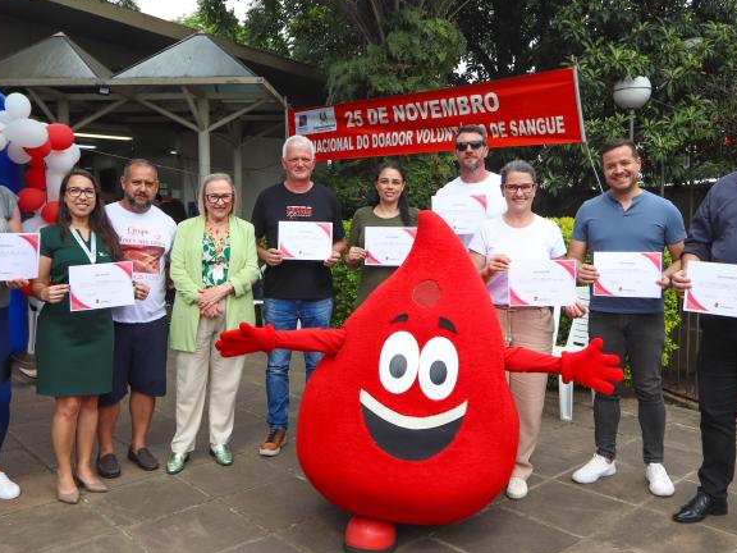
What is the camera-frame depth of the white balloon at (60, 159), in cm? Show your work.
Edge pixels: (45, 166), (80, 155)
Physical size across the view ≈ 28.0 cm
Size in pixels = √((80 - 45)² + (166 - 155)²) = 37 px
Focal length ≈ 650 px
Distance from the camera = focal length × physical size / size in pixels = 650 × 28.0 / 37 = 491.9 cm
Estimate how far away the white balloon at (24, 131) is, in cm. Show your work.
Edge pixels: (6, 133), (48, 133)
Physical size across the view ≈ 29.0 cm
Size in pixels = 48 - 6 = 42 px
Distance from the camera = focal length × physical size / size in pixels = 650 × 29.0 / 42 = 448.8 cm
